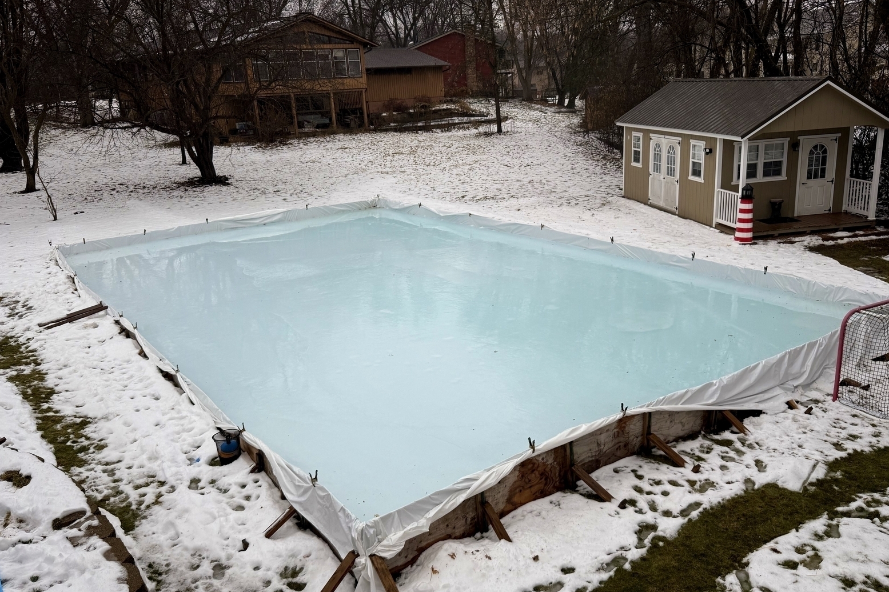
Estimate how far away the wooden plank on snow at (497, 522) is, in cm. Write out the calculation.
Endpoints: (485, 502), (508, 541)
True size ≈ 35.6 cm
Apparent size = sqrt((508 - 485)^2 + (541 - 502)^2) = 45 px
Focal length ≈ 730 px
Depth = focal length * true size / apparent size = 730 * 35.6 / 45 = 577.5 cm
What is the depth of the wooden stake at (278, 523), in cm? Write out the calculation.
Endpoints: (264, 537), (294, 508)
True size ≈ 32.5 cm
Apparent size = sqrt((294 - 264)^2 + (537 - 508)^2) = 42 px
Depth = focal length * true size / apparent size = 730 * 32.5 / 42 = 564.9 cm
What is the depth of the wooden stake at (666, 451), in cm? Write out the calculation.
Endpoints: (649, 434), (685, 466)
True size ≈ 44.1 cm
Apparent size = sqrt((685 - 649)^2 + (466 - 434)^2) = 48 px
Depth = focal length * true size / apparent size = 730 * 44.1 / 48 = 670.7 cm
